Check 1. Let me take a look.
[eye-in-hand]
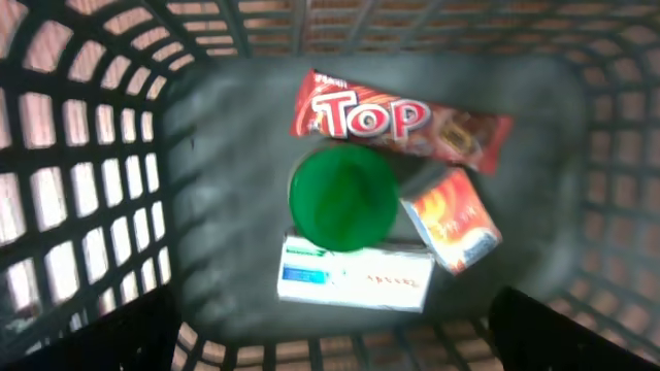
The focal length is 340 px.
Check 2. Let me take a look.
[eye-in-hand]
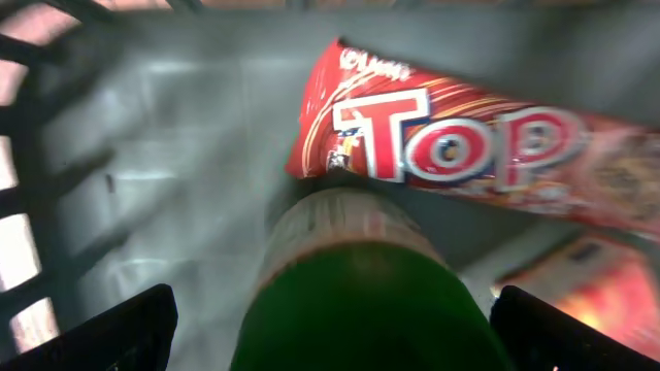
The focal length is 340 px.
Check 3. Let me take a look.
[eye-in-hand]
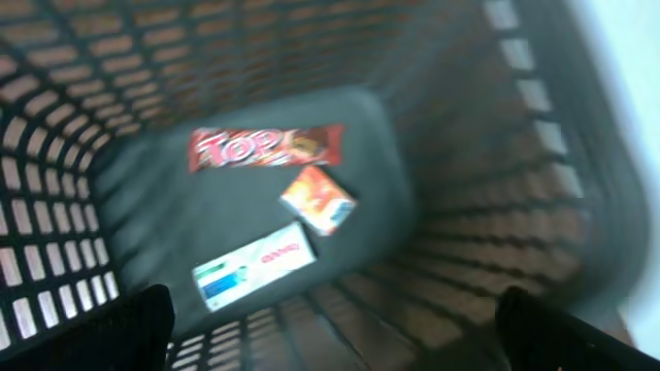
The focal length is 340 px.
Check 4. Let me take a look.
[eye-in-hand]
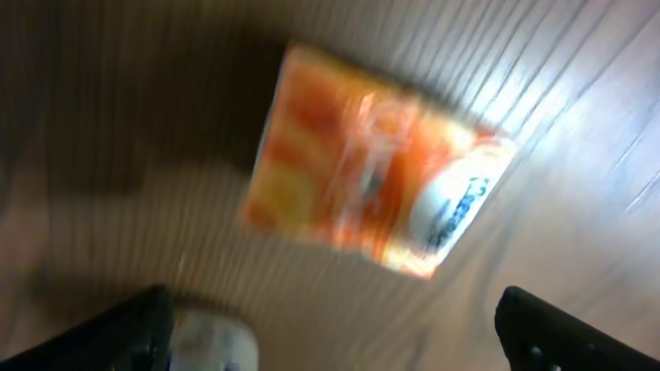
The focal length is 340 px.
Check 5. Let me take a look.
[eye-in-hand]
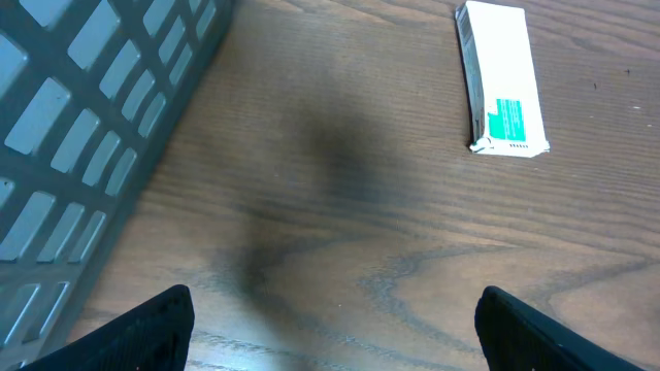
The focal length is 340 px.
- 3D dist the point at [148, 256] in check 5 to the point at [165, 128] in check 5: 0.08 m.
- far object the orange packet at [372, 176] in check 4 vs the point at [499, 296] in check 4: The point at [499, 296] in check 4.
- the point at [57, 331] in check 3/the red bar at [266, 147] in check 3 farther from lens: The red bar at [266, 147] in check 3.
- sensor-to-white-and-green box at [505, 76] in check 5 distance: 0.25 m.
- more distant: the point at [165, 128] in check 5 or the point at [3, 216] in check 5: The point at [165, 128] in check 5.
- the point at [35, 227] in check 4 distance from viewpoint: 0.13 m.
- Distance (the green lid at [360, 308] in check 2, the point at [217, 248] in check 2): 0.10 m.
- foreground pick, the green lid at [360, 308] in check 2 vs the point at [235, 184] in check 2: The green lid at [360, 308] in check 2.
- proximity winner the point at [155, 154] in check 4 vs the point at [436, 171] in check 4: The point at [436, 171] in check 4.
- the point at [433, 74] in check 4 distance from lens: 0.11 m.
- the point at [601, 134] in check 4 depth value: 0.13 m.
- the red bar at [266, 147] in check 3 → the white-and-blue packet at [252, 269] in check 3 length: 0.14 m.
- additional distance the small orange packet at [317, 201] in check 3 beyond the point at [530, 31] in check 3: 0.15 m.
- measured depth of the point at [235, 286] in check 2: 0.15 m.
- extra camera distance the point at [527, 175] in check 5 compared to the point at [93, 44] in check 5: 0.13 m.
